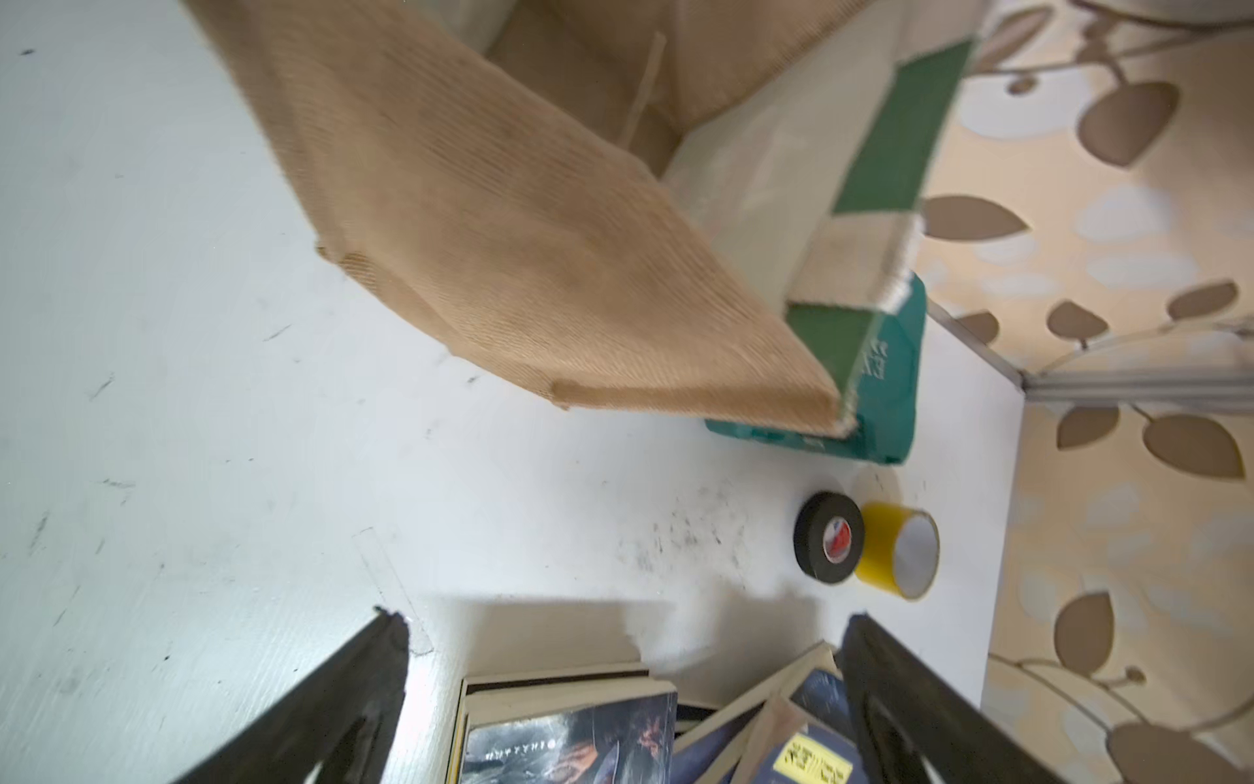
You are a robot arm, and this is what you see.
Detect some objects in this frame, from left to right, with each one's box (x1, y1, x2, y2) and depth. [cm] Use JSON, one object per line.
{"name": "book", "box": [446, 664, 677, 784], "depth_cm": 28.9}
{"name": "book", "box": [675, 700, 719, 737], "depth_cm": 37.8}
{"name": "teal plastic package", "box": [706, 276, 927, 465], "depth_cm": 43.3}
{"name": "book", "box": [729, 696, 867, 784], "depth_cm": 33.3}
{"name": "book", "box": [790, 666, 854, 738], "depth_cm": 36.8}
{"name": "black tape roll", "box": [794, 492, 865, 584], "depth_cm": 44.6}
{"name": "yellow tape roll", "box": [855, 502, 939, 600], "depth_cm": 45.1}

